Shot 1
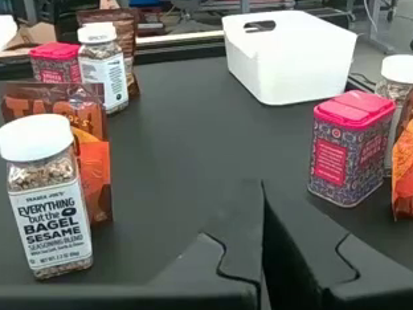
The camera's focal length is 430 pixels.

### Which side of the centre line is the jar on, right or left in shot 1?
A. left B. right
A

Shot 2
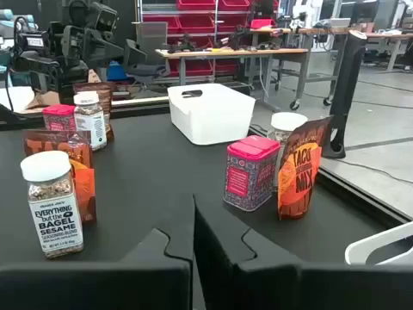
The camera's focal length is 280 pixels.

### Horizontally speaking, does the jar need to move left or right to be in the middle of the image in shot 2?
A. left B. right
B

